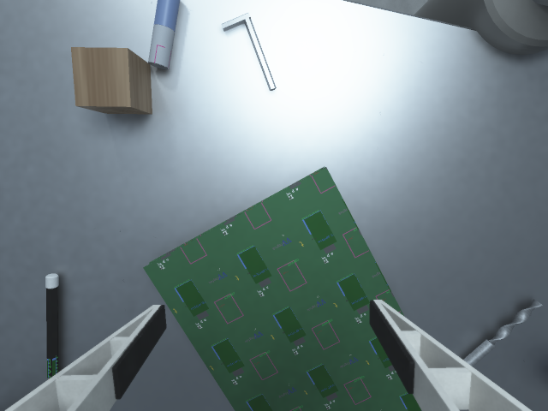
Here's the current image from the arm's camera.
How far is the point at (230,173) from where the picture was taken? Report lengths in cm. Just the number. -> 24.2
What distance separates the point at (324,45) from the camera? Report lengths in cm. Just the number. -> 22.8
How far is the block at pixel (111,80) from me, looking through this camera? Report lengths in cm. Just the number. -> 19.8
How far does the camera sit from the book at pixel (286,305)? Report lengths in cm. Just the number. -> 24.6
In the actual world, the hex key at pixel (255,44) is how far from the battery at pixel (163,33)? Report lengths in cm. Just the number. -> 6.3
